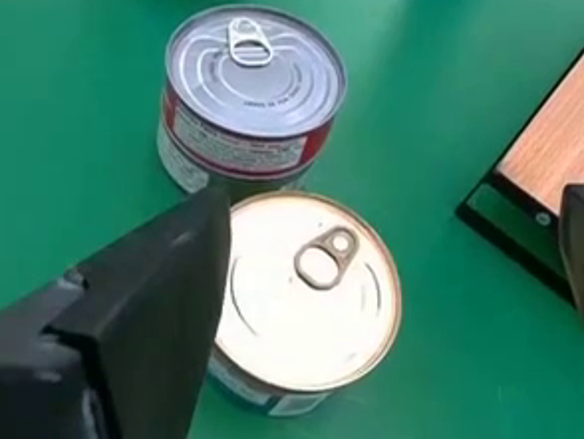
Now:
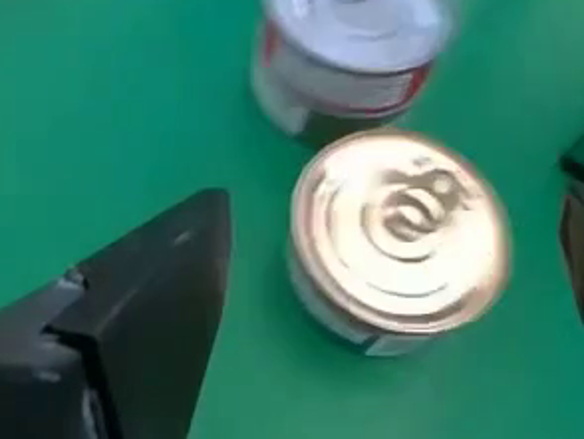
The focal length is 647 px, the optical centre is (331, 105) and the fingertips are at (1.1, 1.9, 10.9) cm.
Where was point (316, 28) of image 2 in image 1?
[217, 96]
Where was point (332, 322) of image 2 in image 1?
[235, 387]
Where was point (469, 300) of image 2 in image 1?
[365, 354]
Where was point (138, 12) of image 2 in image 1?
[41, 82]
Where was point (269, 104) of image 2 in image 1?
[174, 170]
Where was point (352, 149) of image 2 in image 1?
[252, 212]
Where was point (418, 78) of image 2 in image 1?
[315, 141]
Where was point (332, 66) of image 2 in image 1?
[232, 132]
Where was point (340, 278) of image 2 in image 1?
[244, 340]
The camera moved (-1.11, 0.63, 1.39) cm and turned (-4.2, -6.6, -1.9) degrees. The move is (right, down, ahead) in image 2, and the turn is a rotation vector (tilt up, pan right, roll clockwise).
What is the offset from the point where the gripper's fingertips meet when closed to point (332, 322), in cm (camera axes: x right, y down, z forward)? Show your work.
Same point in image 1: (235, 387)
Lens distortion: small
With the camera's turn undone = (235, 387) rotated by (4.2, 6.6, 1.9) degrees = (304, 328)
Parallax in x = 304 - 332 = -28 px
Pixels from centre = 304 - 331 = -27 px
Depth = (focal length × move right - pixels from centre × move ahead) / parallax = (647 × (-1.11) - (-27) × 1.39) / (-28) = (-718.17 - (-37.53)) / (-28) = -680.64 / (-28) = 24.3 cm
Right of the camera = (x - centre x) × depth / focal length = (332 - 331) × 24.3 / 647 = 0.0 cm
Down from the camera = (y - centre y) × depth / focal length = (322 - 105) × 24.3 / 647 = 8.2 cm
Offset = (right, down, depth) - fingertips = (0.0, 8.2, 24.3) - (1.1, 1.9, 10.9) = (-1.1, 6.3, 13.4) cm
Is that point where the fingertips would close? no
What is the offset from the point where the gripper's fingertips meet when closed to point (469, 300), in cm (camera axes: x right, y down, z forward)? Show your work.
Same point in image 1: (365, 354)
Lens distortion: small
With the camera's turn undone = (365, 354) rotated by (4.2, 6.6, 1.9) degrees = (431, 306)
Parallax in x = 431 - 469 = -38 px
Pixels from centre = 431 - 331 = 100 px
Depth = (focal length × move right - pixels from centre × move ahead) / parallax = (647 × (-1.11) - 100 × 1.39) / (-38) = (-718.17 - 139) / (-38) = -857.17 / (-38) = 22.6 cm
Right of the camera = (x - centre x) × depth / focal length = (469 - 331) × 22.6 / 647 = 4.8 cm
Down from the camera = (y - centre y) × depth / focal length = (300 - 105) × 22.6 / 647 = 6.8 cm
Offset = (right, down, depth) - fingertips = (4.8, 6.8, 22.6) - (1.1, 1.9, 10.9) = (3.7, 4.9, 11.7) cm
Is that point where the fingertips would close? no
